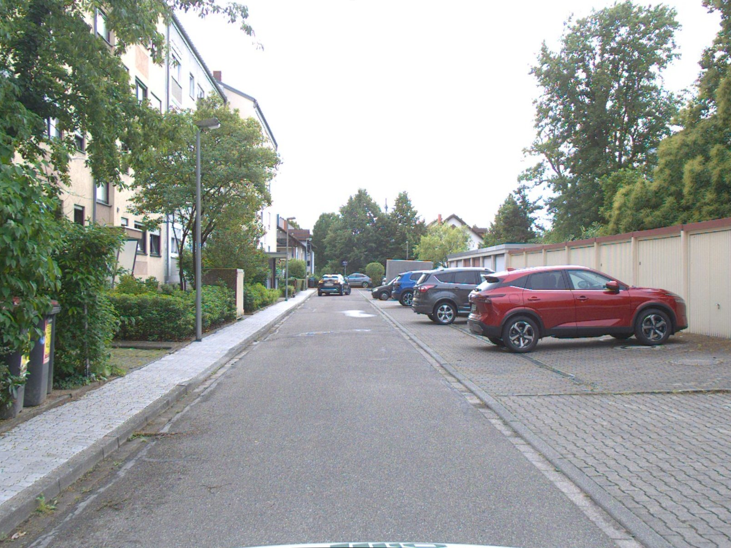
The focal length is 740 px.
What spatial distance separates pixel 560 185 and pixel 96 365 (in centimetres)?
4789

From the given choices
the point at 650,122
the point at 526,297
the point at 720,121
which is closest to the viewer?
the point at 526,297

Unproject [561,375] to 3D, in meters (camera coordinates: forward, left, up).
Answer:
(11.20, -2.95, -1.46)

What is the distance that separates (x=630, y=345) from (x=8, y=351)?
38.3 feet

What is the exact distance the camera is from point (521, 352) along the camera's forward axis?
14448 mm

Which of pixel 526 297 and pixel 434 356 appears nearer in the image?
pixel 434 356

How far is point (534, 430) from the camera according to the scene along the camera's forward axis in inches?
285

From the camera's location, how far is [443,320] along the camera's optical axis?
2312 cm

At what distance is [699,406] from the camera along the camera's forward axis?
334 inches

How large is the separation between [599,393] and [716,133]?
66.6 feet

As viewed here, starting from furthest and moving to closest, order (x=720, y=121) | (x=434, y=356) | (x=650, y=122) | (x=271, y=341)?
(x=650, y=122)
(x=720, y=121)
(x=271, y=341)
(x=434, y=356)

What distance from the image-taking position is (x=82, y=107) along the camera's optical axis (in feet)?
30.0

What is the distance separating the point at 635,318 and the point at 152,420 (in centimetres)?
1032

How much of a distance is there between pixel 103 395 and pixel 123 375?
1.74 m

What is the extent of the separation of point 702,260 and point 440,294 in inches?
332

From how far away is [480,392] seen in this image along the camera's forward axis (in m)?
9.49

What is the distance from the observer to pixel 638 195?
24797 millimetres

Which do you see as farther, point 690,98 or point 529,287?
point 690,98

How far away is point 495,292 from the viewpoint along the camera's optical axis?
14868mm

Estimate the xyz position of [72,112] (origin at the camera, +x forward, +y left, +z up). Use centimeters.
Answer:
(1045, 419, 220)

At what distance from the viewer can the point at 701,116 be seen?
94.7 feet

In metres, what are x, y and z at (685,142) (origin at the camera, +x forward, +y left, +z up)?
(24.32, -10.43, 4.09)

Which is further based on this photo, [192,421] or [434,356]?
[434,356]
